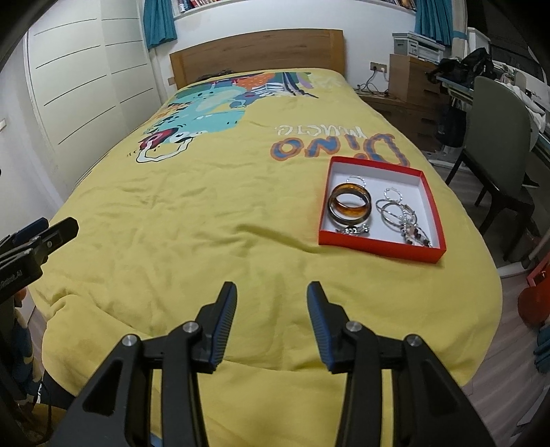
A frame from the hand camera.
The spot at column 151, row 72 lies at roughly 1397 millimeters from the camera.
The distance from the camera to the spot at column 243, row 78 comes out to 1246 millimeters.
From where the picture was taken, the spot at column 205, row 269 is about 293 millimeters away.
